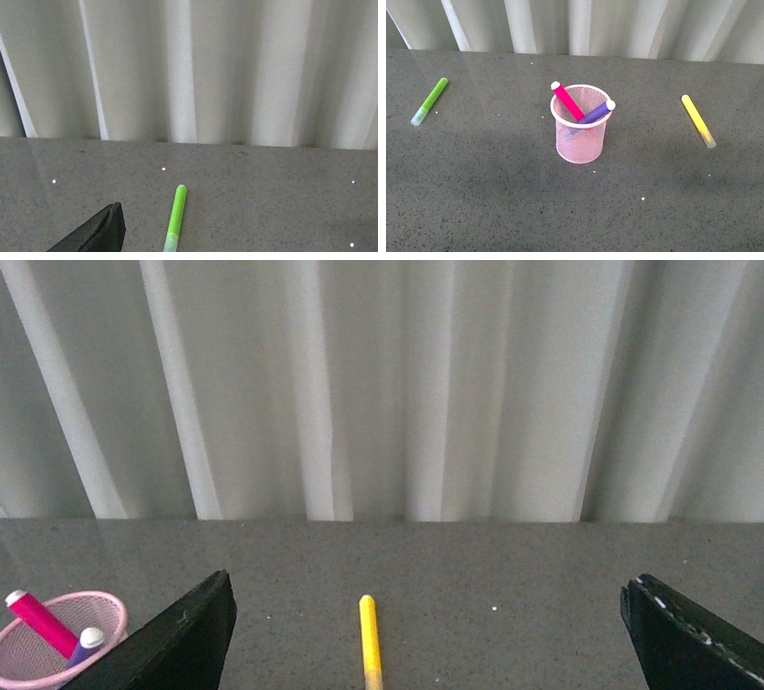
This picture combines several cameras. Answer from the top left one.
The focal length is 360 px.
Input: how far forward along the gripper's pointing direction is the lime-green marker at pixel (174, 222) relative to the finger tips
A) 6.7 inches
B) 10.8 inches
Output: B) 10.8 inches
Input: Before grasping the lime-green marker at pixel (174, 222), what lateral and vertical alignment move is needed?
A) 3.3 inches to the left, 10.0 inches up
B) 3.3 inches to the right, 10.0 inches up
C) 3.3 inches to the right, 10.0 inches down
D) 3.3 inches to the left, 10.0 inches down
Output: D) 3.3 inches to the left, 10.0 inches down
